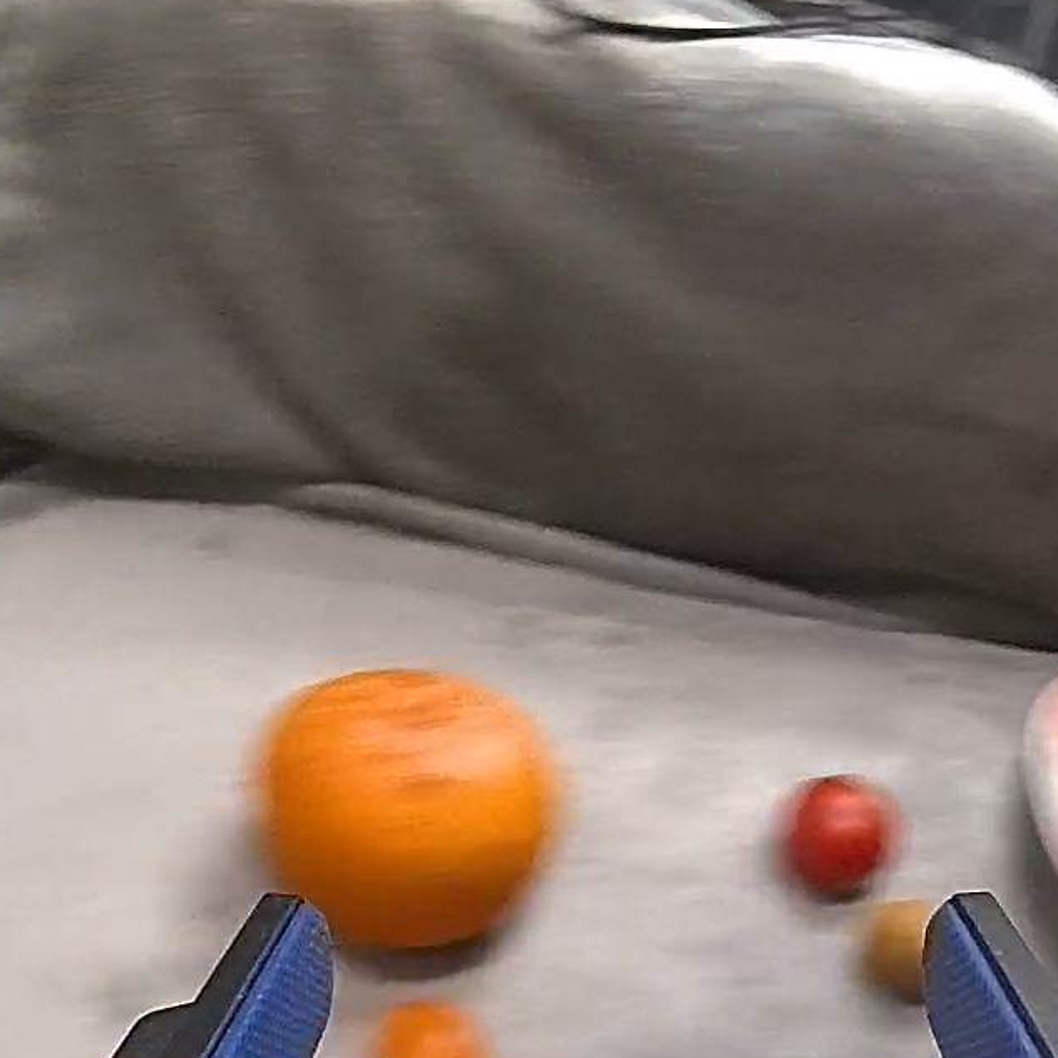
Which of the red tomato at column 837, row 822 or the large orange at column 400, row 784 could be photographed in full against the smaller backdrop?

The red tomato

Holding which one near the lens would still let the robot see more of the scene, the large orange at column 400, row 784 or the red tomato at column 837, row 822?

The red tomato

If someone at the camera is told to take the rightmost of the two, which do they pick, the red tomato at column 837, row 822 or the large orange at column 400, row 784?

The red tomato

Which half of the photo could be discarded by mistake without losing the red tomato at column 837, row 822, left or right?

Left

